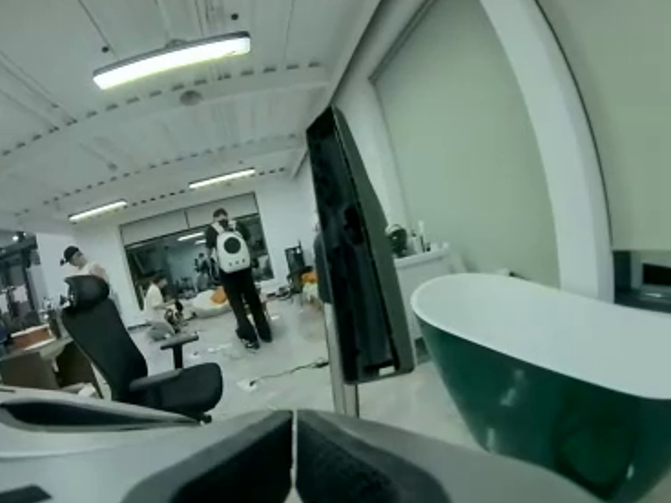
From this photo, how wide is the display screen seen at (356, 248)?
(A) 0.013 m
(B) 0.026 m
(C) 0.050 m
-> C
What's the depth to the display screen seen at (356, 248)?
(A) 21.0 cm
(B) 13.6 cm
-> A
